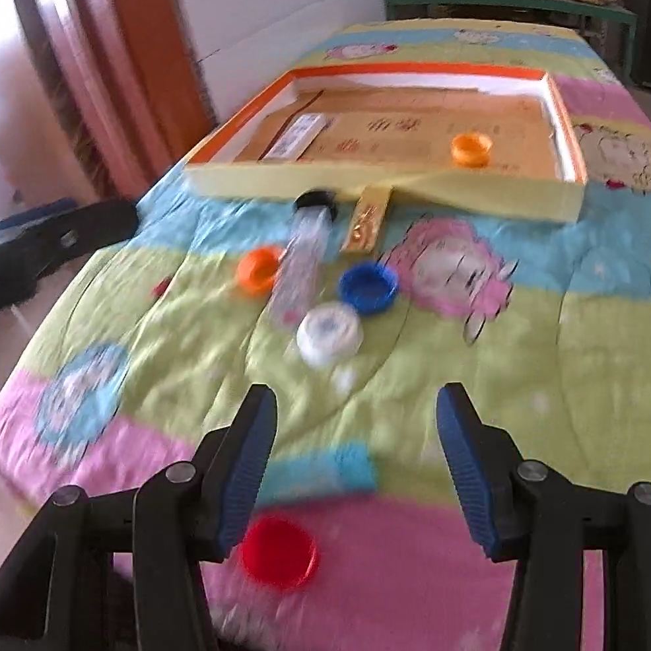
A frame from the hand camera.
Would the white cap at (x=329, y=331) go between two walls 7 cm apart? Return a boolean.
True

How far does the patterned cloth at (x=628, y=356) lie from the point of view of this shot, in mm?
Approx. 173 mm.

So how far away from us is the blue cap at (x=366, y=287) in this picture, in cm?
Approx. 22.5 cm.

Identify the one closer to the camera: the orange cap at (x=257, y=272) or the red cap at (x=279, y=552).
The red cap.

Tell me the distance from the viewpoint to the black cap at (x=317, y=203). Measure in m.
Approx. 0.269 m.

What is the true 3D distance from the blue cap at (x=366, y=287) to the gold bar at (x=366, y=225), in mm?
Approx. 40 mm.

